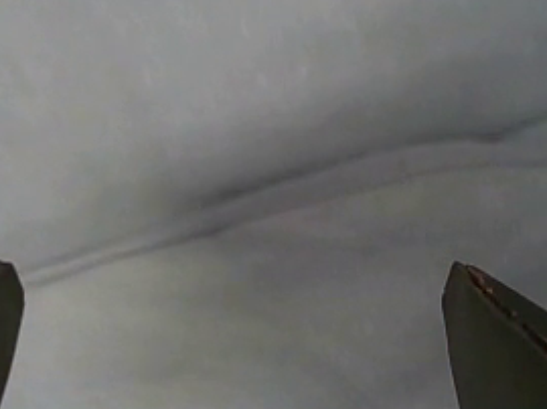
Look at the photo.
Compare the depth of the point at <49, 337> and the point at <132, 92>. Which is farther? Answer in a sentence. The point at <49, 337>, it's more distant.
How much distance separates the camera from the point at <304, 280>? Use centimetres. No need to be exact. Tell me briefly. Roughly 22 cm from the viewpoint.
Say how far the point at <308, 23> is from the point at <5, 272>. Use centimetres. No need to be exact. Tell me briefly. Looks like 10 cm.
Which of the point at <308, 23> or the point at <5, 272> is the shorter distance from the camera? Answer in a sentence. That's the point at <5, 272>.
